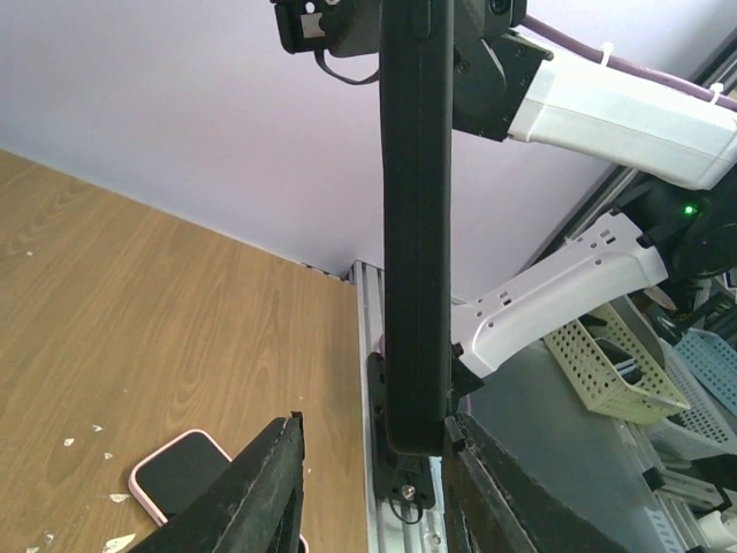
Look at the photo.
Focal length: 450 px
In this photo, does the point at (719, 69) lie less than 10 in from the point the shot was taken from? (Y/N) N.
Measure the point at (396, 65) to the point at (625, 529), straight line. Measure in inches. Roughly is fine. Estimated: 29 in.
In terms of distance from the camera, by what margin does the point at (625, 529) exceed the point at (400, 59) (inches)? Roughly is fine. Roughly 21 in farther from the camera.
Does the camera see the point at (608, 192) from a shorter distance than the point at (536, 267)? (Y/N) N.
Checking: how far is the point at (396, 65) from my camera right now (inches)? Roughly is fine. That's 3 in.
what is distance of the point at (572, 423) to the camera
Measure in inches. Roughly is fine. About 29 in.
